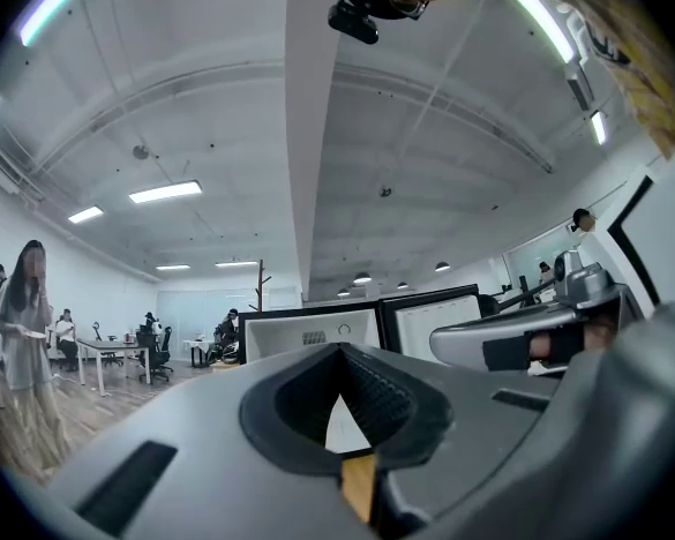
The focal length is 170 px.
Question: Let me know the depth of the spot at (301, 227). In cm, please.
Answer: The spot at (301, 227) sits about 178.4 centimeters away.

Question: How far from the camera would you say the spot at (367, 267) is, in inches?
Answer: 222.9 inches, roughly.

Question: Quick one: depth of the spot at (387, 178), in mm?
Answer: Close to 2884 millimeters.

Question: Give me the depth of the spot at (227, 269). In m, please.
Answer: Somewhere near 4.991 meters.

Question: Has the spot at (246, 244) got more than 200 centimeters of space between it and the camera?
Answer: yes

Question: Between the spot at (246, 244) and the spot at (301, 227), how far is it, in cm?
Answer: Just about 356.3 centimeters.

